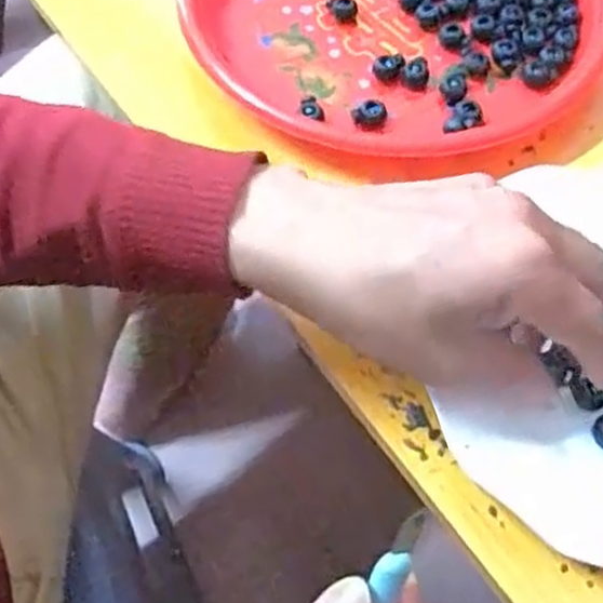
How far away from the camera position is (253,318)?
3.115ft

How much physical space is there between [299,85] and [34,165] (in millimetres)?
183

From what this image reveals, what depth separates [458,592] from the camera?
840 millimetres

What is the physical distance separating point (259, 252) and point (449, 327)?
0.073 m

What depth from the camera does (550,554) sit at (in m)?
0.341

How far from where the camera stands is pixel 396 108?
439mm

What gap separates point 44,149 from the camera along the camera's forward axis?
31.1 cm

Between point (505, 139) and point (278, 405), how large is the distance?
55.2cm

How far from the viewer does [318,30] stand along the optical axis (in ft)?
1.534

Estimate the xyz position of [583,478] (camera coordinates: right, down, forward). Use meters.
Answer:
(0.116, 0.071, 0.341)

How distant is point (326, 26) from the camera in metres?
0.469

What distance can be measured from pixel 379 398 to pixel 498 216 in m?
0.121

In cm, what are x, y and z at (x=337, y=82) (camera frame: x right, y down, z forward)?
(2.1, -12.7, 44.7)

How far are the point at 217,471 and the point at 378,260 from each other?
24.92 inches

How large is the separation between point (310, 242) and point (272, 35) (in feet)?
0.748

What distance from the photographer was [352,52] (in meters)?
0.459

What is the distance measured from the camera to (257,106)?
40.9 centimetres

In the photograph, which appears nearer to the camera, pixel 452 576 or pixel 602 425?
pixel 602 425

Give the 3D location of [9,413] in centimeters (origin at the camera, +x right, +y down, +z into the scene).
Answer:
(-16.7, 6.1, 47.9)
